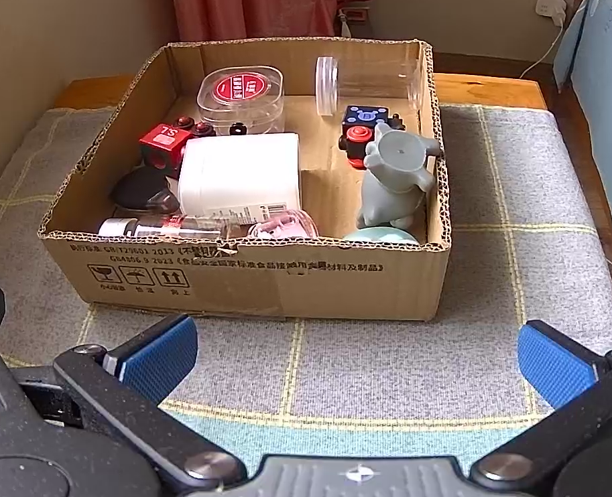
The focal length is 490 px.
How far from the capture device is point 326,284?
288 mm

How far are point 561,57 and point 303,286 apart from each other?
1.200m

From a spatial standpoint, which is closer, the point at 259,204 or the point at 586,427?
the point at 586,427

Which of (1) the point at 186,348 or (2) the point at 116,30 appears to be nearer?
(1) the point at 186,348

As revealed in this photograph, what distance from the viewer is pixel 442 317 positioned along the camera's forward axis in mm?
320

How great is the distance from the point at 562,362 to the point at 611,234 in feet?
3.213

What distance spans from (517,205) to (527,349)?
0.282 m

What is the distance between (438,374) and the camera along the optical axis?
0.294 metres

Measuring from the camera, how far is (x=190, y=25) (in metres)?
0.758

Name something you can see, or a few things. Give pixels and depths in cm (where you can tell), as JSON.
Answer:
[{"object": "blue-red block", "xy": [363, 132]}, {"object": "red cube", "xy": [163, 143], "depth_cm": 37.5}, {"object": "red lid", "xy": [242, 95], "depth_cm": 40.3}, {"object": "mat", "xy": [511, 202], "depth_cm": 37.8}, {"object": "open cardboard box", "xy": [269, 276], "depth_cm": 28.7}, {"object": "white bottle", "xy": [240, 175], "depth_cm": 31.9}]

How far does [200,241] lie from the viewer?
27.1cm

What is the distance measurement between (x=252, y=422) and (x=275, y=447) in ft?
0.070

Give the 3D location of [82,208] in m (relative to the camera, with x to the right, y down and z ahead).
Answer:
(-0.161, -0.026, 0.334)

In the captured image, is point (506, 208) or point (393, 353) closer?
point (393, 353)

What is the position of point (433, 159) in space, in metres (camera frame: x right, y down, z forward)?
(0.083, -0.057, 0.314)

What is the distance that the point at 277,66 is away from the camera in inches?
17.62

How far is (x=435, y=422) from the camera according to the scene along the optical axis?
275 mm

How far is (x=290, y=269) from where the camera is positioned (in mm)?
280
